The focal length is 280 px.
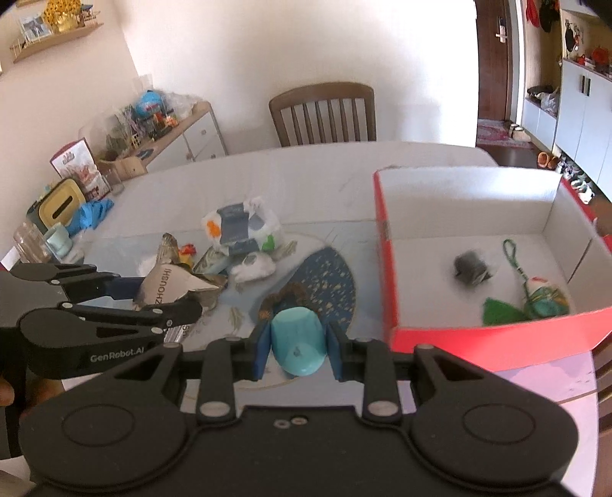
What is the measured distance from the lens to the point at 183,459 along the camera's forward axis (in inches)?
1.56

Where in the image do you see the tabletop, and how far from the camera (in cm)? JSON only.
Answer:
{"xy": [325, 176], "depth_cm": 53.6}

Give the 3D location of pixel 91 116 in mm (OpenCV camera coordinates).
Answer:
(-892, -621, 856)

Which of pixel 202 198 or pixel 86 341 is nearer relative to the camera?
pixel 86 341

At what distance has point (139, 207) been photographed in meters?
0.645

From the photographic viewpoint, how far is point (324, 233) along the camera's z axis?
425 millimetres

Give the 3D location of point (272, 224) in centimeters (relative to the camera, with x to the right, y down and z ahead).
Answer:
(-3.6, -4.9, 37.5)

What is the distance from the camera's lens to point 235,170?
0.644 meters

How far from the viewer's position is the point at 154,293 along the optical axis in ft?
0.678

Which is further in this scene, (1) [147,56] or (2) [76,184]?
(1) [147,56]

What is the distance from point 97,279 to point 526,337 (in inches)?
13.58

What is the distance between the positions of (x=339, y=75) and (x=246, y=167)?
0.781 meters

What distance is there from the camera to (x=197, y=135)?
112.2 cm

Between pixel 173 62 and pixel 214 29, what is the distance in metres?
0.275

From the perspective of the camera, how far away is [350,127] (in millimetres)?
1169

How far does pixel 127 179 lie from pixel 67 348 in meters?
0.944

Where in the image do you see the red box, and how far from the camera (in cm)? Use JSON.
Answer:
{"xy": [492, 337], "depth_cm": 16.5}

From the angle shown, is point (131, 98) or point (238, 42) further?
point (131, 98)

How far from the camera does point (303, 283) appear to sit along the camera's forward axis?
0.365m
